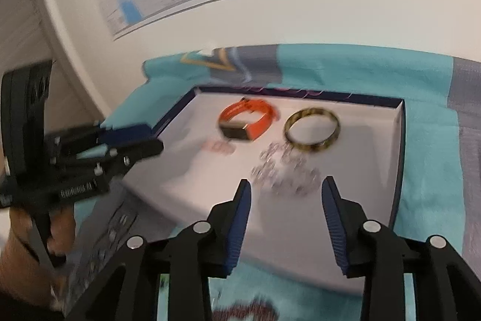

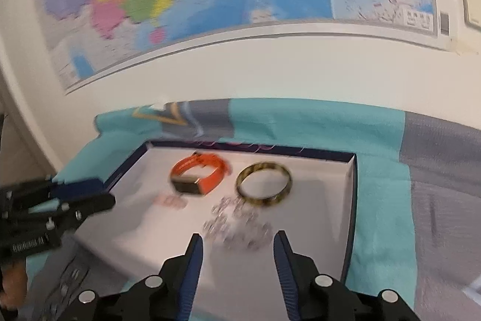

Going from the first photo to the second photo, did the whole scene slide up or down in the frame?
Down.
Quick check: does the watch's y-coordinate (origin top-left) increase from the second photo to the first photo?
No.
